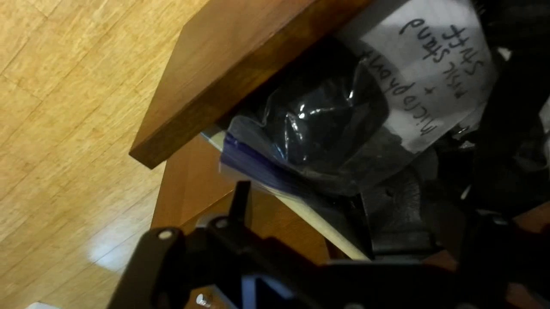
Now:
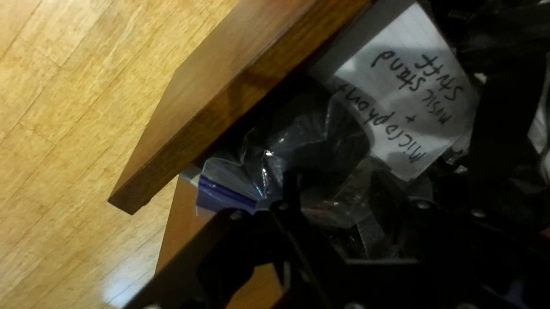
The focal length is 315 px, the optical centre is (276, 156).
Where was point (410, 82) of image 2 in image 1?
[434, 53]
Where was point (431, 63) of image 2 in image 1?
[458, 35]
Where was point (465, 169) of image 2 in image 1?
[470, 145]
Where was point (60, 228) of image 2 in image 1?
[46, 186]
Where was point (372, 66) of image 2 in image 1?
[400, 33]
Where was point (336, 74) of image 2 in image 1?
[363, 38]
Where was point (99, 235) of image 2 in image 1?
[86, 196]
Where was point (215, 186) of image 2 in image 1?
[238, 144]
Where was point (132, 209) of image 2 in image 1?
[153, 163]
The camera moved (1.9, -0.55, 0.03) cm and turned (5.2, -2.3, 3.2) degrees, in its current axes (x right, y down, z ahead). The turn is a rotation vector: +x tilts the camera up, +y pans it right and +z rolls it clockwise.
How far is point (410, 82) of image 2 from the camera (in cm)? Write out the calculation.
Same point in image 1: (434, 53)
Lens distortion: small
With the camera's turn undone = (434, 53) rotated by (-5.2, 2.3, -3.2) degrees = (440, 73)
Parallax in x = 440 − 410 = 30 px
Pixels from centre = 440 − 276 = 164 px
Depth = (focal length × move right − pixels from centre × move ahead) ÷ parallax = (315 × 1.9 − 164 × 0.03) ÷ 30 = (598.5 − 4.92) ÷ 30 = 593.58 ÷ 30 = 19.8 cm
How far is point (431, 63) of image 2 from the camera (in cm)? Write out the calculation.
Same point in image 1: (458, 35)
Lens distortion: small
With the camera's turn undone = (458, 35) rotated by (-5.2, 2.3, -3.2) degrees = (463, 54)
Parallax in x = 463 − 431 = 32 px
Pixels from centre = 463 − 276 = 187 px
Depth = (focal length × move right − pixels from centre × move ahead) ÷ parallax = (315 × 1.9 − 187 × 0.03) ÷ 32 = (598.5 − 5.61) ÷ 32 = 592.89 ÷ 32 = 18.5 cm
